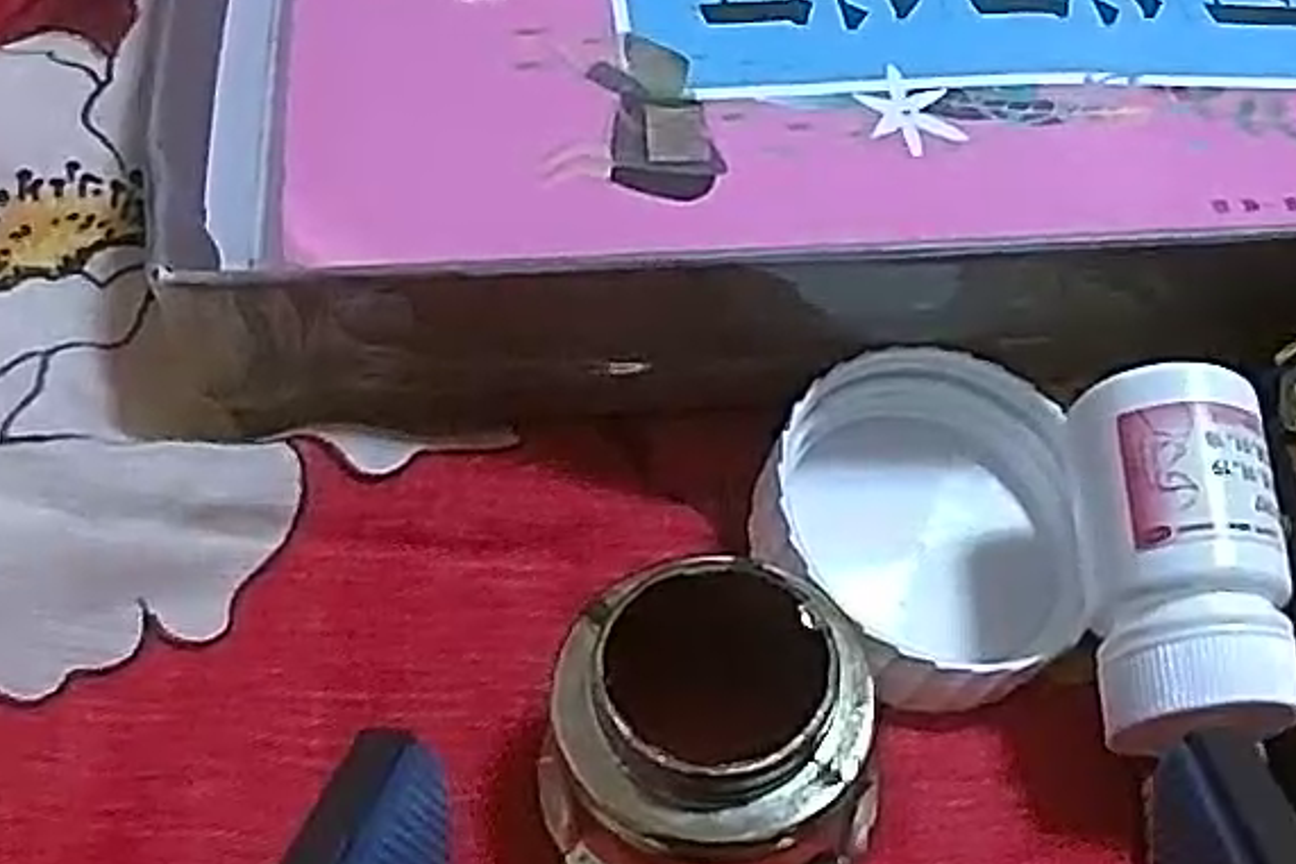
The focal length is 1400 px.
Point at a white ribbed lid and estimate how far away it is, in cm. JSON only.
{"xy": [931, 545], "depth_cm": 19.2}
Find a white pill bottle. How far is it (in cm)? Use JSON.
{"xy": [1192, 568], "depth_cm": 16.6}
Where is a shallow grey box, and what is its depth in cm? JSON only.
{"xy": [1011, 307], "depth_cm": 19.2}
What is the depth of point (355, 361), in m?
0.178
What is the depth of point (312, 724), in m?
0.161
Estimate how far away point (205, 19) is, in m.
0.196
